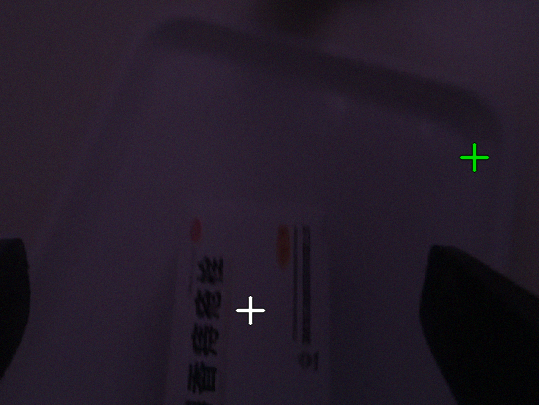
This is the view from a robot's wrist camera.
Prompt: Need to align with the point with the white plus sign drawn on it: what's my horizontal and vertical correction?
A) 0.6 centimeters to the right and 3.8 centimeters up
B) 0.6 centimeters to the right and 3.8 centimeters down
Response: B)

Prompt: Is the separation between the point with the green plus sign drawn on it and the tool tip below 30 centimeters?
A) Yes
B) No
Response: A)

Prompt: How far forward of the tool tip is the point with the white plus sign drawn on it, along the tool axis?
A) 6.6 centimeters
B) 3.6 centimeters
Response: B)

